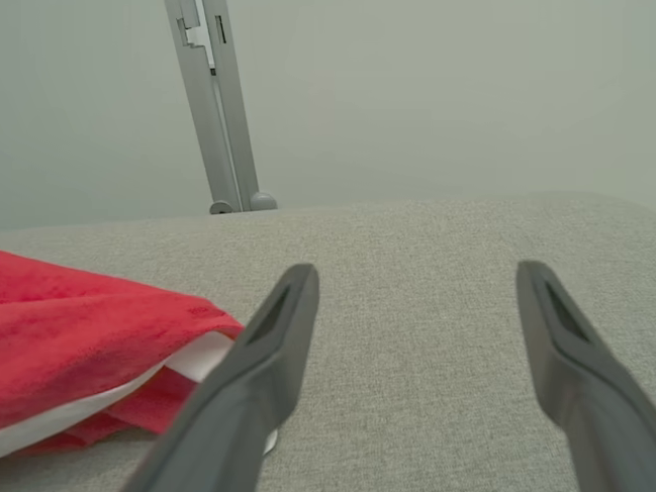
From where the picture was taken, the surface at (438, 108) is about 74.3 centimeters away.
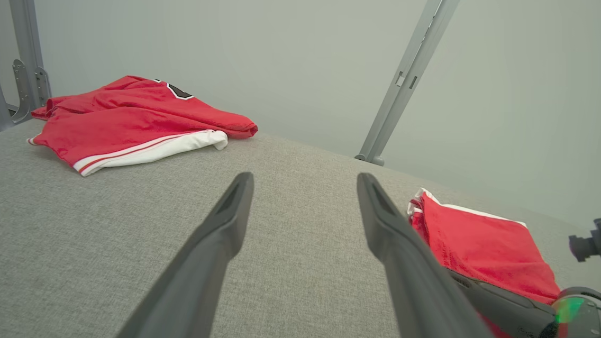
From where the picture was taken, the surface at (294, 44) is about 66.2 centimeters away.
